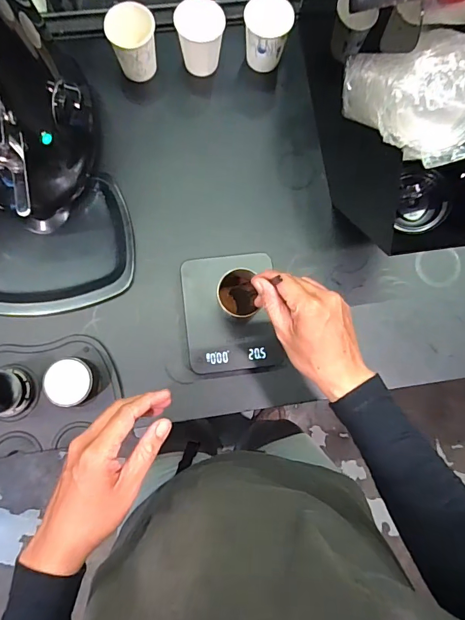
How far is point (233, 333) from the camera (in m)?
0.55
